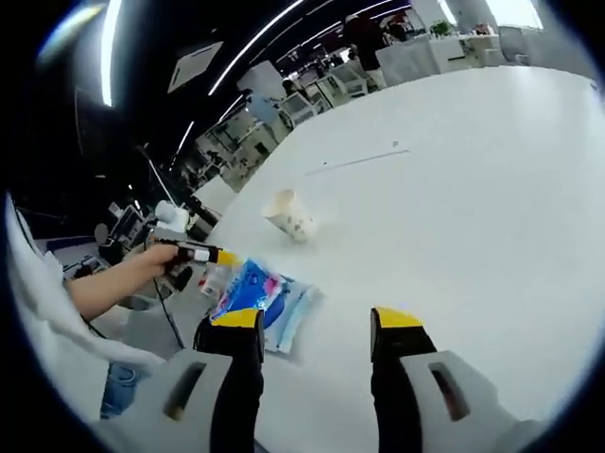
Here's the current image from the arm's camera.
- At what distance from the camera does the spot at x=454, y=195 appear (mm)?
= 225
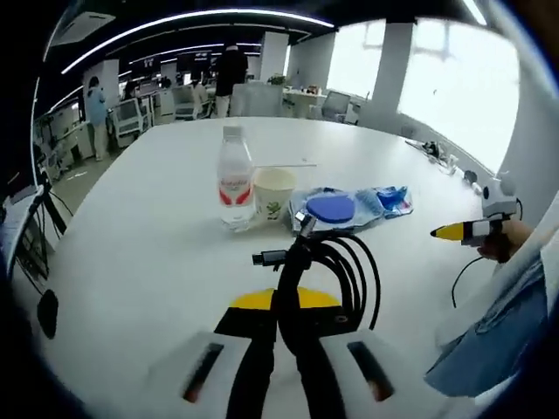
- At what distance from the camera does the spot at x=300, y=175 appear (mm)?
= 482
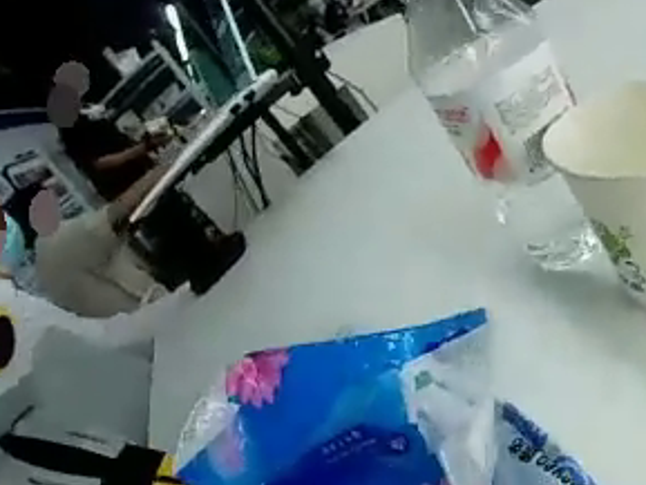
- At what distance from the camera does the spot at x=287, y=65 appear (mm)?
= 752
